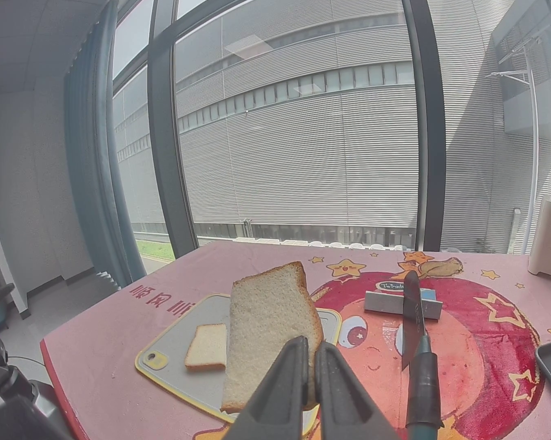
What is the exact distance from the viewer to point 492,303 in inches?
8.27

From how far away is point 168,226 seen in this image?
4.453 feet

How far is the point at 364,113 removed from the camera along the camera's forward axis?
779mm

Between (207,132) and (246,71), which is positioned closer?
(246,71)

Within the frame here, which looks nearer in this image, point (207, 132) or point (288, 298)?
point (288, 298)

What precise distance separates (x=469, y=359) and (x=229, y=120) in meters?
1.28

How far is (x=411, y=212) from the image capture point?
30.87 inches

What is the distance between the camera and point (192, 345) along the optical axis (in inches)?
9.85

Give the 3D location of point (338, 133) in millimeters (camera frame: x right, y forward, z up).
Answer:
(262, 856, 379)

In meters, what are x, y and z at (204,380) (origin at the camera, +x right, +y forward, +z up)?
(-0.089, 0.207, -0.183)

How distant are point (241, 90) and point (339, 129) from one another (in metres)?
0.56

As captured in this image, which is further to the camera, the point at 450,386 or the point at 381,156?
the point at 381,156

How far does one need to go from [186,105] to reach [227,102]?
14.08 inches

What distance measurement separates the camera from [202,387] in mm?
198

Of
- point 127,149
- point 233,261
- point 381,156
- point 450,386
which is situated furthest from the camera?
point 127,149

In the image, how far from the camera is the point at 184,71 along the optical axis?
3.899 ft

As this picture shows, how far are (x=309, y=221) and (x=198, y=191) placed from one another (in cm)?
77.0

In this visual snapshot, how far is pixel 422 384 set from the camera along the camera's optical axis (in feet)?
0.35

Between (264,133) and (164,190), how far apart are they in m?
0.74

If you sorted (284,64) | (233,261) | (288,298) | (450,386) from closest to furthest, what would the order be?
1. (288,298)
2. (450,386)
3. (233,261)
4. (284,64)

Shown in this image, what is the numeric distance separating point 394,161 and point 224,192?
92.5 centimetres

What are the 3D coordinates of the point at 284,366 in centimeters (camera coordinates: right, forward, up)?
(0.2, 6.5, -5.2)

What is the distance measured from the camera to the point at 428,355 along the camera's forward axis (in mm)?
125
